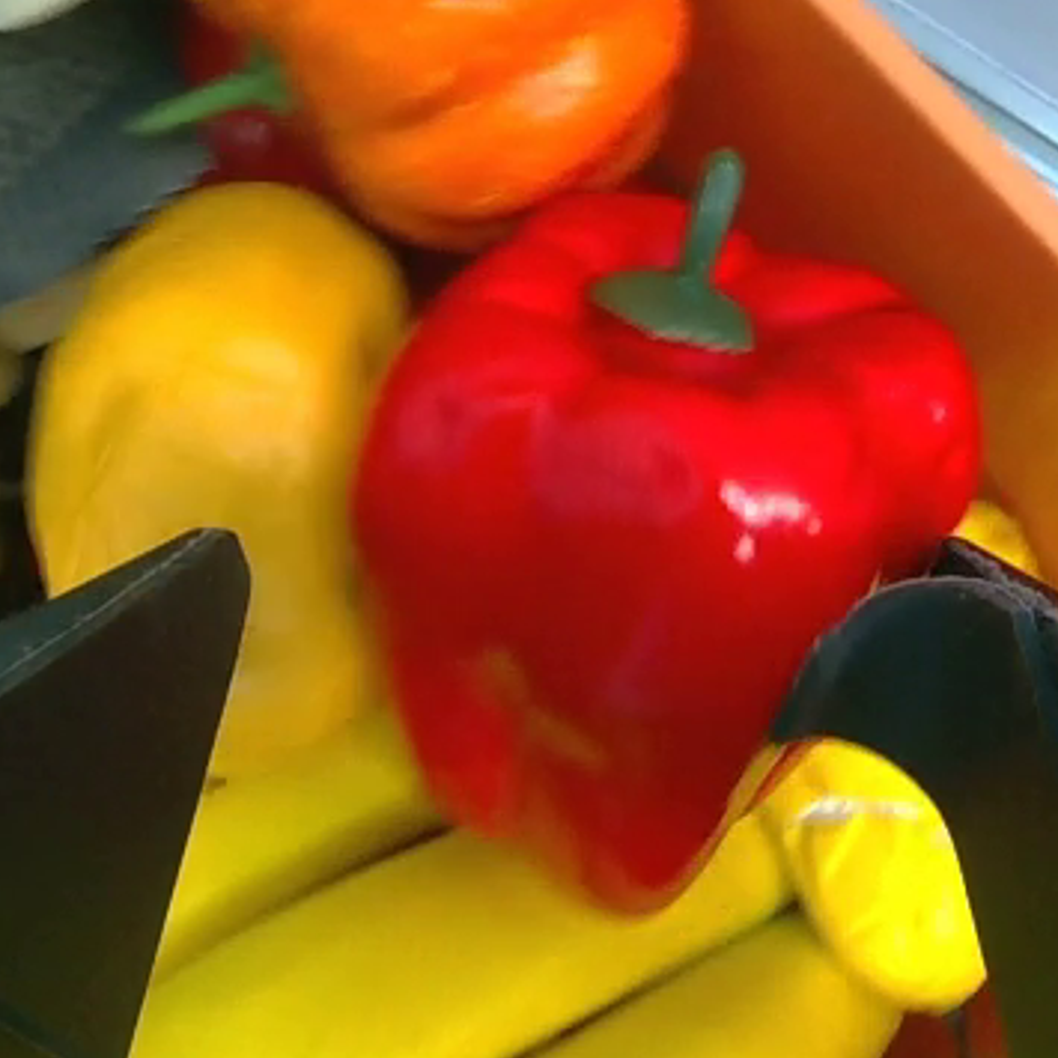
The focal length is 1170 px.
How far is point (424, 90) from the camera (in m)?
0.15
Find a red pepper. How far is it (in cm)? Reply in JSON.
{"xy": [648, 460], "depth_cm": 12.9}
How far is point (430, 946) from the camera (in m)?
0.17
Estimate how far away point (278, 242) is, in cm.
16.5
